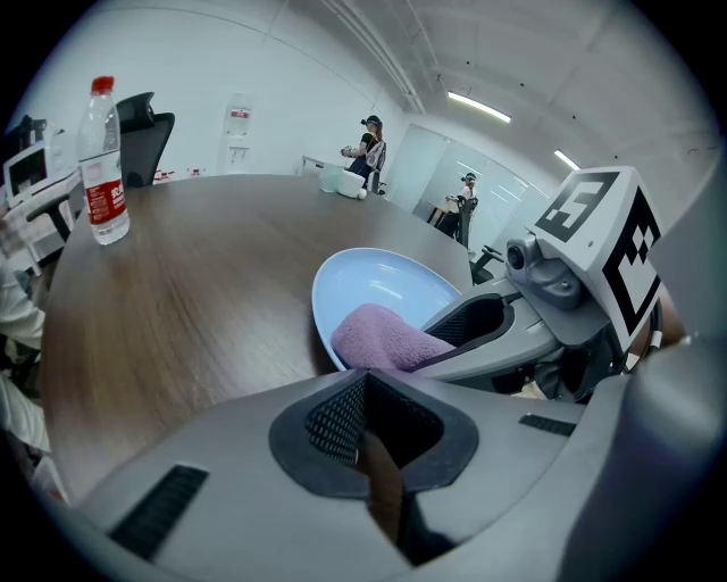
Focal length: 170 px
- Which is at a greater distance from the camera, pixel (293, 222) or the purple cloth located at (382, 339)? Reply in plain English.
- Seen from the camera, of pixel (293, 222) and the purple cloth located at (382, 339) the further one is pixel (293, 222).
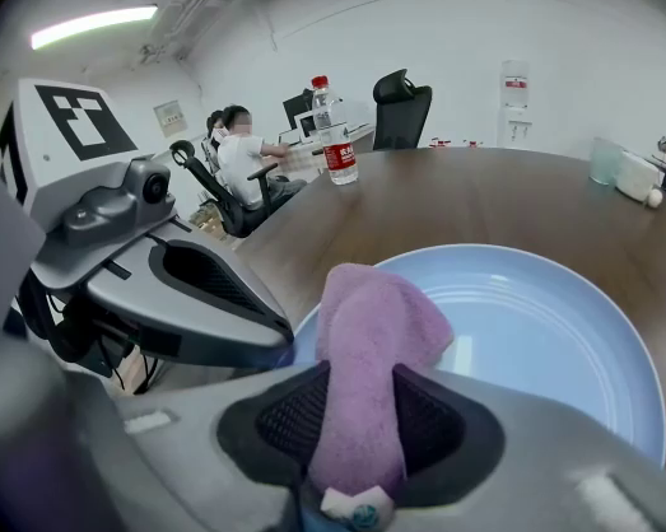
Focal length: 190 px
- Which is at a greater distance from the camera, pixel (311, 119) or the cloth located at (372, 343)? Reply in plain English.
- Seen from the camera, of pixel (311, 119) and the cloth located at (372, 343) the further one is pixel (311, 119).
